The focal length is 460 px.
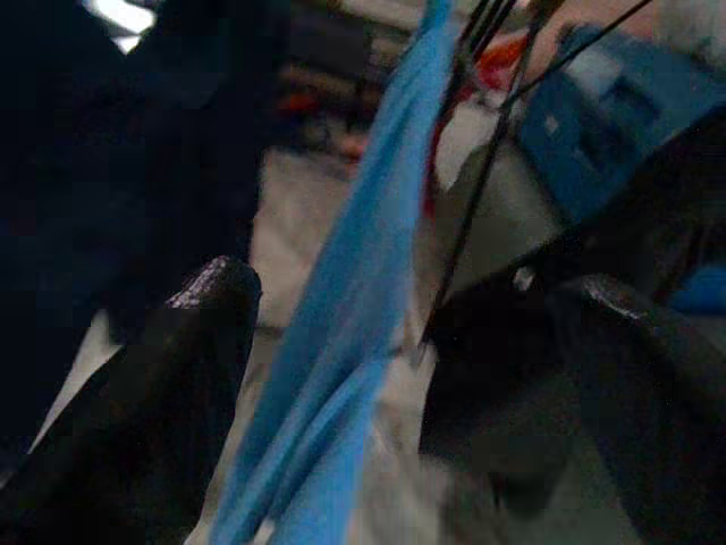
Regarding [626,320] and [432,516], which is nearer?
[626,320]

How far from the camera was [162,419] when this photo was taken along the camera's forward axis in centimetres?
6.1

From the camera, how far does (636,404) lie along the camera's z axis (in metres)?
0.073

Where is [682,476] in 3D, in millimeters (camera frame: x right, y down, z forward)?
(45, 29, 64)

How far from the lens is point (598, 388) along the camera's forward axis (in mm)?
83

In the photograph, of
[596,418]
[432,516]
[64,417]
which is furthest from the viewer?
[432,516]

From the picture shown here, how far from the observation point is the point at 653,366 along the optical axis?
0.069 meters

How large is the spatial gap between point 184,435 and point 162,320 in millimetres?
18

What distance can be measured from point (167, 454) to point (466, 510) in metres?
0.907

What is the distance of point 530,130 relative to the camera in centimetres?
88.1

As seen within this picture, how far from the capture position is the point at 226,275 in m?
0.087

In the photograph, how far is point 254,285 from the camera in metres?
0.097

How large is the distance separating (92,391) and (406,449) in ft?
2.934

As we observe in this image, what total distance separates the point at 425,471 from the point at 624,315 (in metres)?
0.876

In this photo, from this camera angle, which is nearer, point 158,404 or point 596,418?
point 158,404

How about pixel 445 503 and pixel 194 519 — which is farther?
pixel 445 503

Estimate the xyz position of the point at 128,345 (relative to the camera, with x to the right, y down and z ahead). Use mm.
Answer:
(-35, 11, 67)

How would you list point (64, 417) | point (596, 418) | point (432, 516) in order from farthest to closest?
point (432, 516) > point (596, 418) > point (64, 417)

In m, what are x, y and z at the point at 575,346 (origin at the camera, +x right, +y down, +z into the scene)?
(0.043, 0.016, 0.092)

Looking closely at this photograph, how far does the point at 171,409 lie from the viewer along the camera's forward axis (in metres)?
0.062

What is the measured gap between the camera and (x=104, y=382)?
62 mm

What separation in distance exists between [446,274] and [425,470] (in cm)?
37.7

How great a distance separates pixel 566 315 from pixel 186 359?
73mm
